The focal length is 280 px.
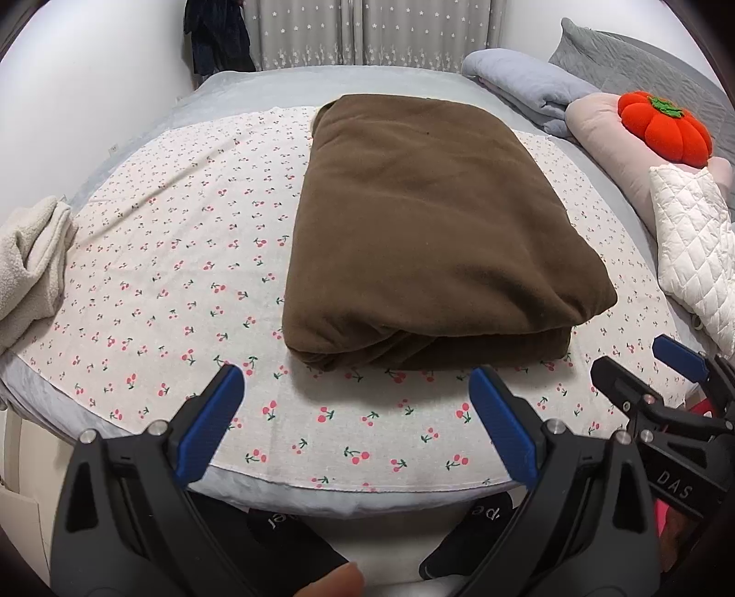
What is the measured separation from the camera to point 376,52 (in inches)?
64.13

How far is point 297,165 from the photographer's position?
0.43 m

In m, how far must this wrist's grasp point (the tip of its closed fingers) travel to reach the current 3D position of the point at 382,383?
0.11

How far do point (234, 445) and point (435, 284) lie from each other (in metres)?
0.20

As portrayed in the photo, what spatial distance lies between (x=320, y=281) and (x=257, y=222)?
20.1 centimetres

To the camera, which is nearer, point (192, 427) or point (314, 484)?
point (192, 427)

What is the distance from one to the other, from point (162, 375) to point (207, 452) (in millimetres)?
207

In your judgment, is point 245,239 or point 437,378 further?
point 245,239

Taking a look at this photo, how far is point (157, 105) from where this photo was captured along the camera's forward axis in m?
1.22

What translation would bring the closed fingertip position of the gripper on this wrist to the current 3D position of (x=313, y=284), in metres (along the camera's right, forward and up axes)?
(-0.031, 0.066, 0.042)

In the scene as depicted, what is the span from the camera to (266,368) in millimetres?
235

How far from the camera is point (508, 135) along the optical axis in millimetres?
271

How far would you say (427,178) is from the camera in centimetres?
23.4

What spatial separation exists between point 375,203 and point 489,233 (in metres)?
0.09

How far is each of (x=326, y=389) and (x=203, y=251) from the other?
23.2 centimetres

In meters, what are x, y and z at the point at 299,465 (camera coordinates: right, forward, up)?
(-0.046, 0.189, -0.132)

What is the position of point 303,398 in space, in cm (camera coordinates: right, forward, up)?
(-4.6, 22.1, -8.5)

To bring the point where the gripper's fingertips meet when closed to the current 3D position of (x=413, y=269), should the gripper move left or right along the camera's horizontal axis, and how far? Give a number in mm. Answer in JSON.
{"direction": "right", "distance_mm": 36}

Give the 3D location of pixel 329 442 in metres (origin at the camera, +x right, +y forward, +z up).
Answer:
(-0.023, 0.201, -0.115)

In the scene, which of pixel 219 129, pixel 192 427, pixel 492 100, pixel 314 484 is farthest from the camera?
pixel 492 100

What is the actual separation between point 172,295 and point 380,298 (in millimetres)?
250

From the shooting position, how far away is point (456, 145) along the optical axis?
26.3cm

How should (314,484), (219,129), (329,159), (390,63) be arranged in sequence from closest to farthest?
(314,484) → (329,159) → (219,129) → (390,63)

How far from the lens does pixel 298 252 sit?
0.22m

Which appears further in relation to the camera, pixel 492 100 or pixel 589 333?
pixel 492 100

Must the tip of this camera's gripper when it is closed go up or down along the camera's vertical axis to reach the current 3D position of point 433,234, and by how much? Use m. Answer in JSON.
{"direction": "up", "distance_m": 0.079}

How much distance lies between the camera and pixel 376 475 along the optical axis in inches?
7.34
